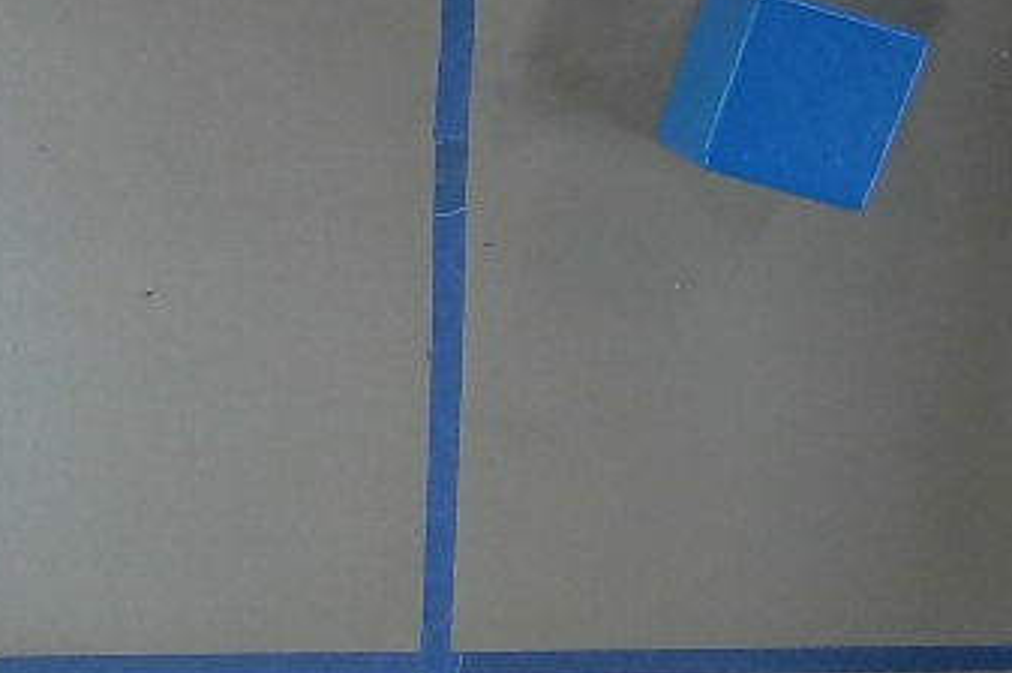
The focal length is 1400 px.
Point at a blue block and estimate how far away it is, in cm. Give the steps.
Position in the image: (791, 94)
Opposite edges: (681, 61), (900, 128)
Apparent span = √((900 - 681)² + (128 - 61)²) = 229 px
Physical span ≈ 6.4 cm
Distance from the camera = focal length × physical span / apparent span = 1400 × 6.4 / 229 = 39.1 cm
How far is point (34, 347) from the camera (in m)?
0.437
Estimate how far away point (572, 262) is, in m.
0.434
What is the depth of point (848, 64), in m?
0.369
